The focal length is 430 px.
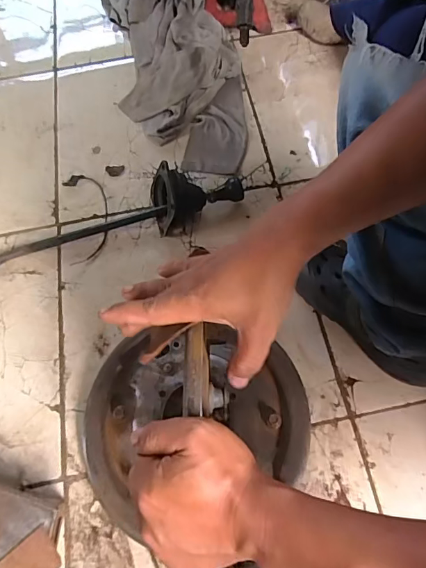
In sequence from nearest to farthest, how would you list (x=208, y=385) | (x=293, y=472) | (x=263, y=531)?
(x=263, y=531) < (x=208, y=385) < (x=293, y=472)

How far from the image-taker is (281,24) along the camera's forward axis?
0.895 m

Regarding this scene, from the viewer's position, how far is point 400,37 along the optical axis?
0.321 meters

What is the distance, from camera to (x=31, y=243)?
2.382 ft

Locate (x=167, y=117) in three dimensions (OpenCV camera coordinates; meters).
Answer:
(-0.088, -0.331, 0.796)

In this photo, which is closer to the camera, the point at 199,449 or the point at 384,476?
the point at 199,449

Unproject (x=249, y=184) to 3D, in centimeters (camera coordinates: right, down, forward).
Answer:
(6.8, -19.1, 76.7)

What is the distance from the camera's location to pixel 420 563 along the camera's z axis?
0.241 m

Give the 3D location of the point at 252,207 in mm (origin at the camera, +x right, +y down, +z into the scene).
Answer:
(72, -146, 752)

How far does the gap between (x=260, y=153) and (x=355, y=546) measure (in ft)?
2.157

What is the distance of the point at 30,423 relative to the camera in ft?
2.116

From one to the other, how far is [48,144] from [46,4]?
1.379 ft

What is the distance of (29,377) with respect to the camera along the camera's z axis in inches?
26.20

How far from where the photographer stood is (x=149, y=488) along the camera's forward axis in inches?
11.90

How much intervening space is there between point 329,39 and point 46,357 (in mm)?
803

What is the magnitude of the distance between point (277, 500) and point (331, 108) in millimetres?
723

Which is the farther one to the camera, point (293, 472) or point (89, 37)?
point (89, 37)

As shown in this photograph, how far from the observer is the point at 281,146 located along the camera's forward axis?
787 millimetres

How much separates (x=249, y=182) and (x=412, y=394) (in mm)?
428

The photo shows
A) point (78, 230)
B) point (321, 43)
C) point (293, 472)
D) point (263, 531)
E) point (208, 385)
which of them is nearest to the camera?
point (263, 531)

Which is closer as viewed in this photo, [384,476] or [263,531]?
[263,531]

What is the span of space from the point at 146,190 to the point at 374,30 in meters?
0.511

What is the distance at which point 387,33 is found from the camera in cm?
32.6
